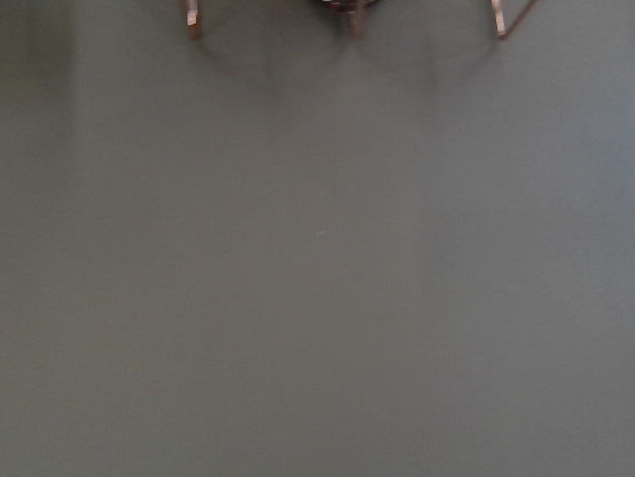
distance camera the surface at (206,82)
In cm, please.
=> 28.9 centimeters.
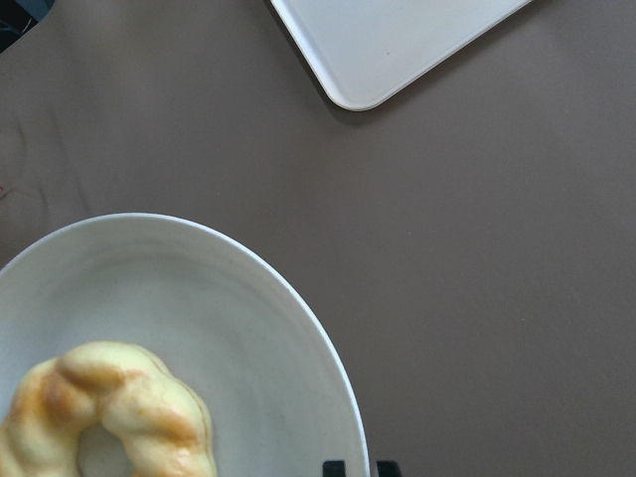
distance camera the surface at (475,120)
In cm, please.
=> 36.7 centimeters.
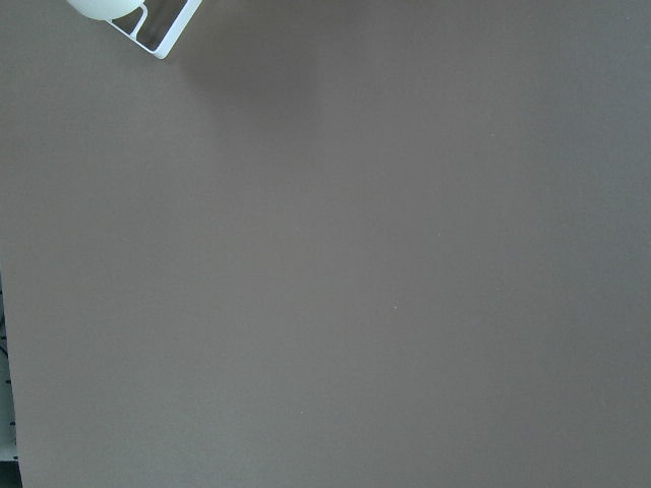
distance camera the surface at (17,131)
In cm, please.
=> 40.5 centimeters.
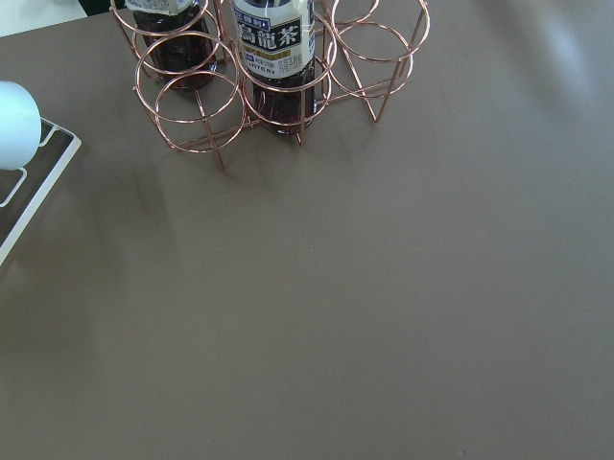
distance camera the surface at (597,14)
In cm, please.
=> 53.8 centimeters.
